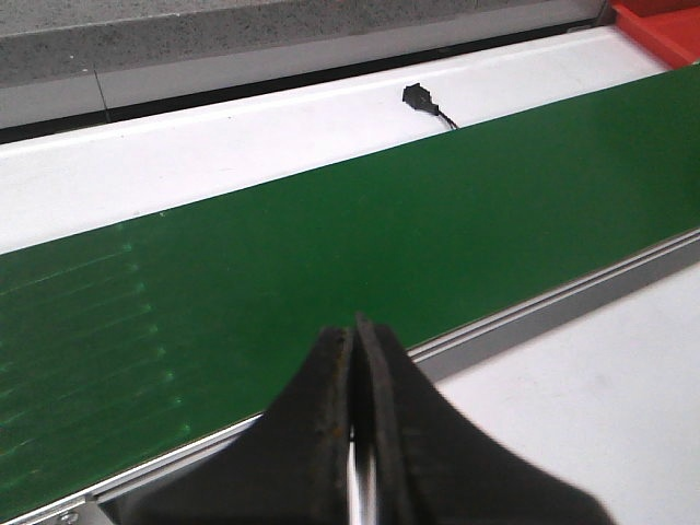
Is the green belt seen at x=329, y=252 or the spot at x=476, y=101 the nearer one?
the green belt seen at x=329, y=252
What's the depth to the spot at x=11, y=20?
40.5 centimeters
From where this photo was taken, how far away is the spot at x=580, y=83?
59.2 centimeters
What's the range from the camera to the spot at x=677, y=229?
36.9 centimeters
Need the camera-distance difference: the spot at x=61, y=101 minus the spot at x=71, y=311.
16.8 centimeters
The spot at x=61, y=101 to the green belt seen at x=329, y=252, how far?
29.3 centimeters
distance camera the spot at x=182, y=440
25.2 centimeters
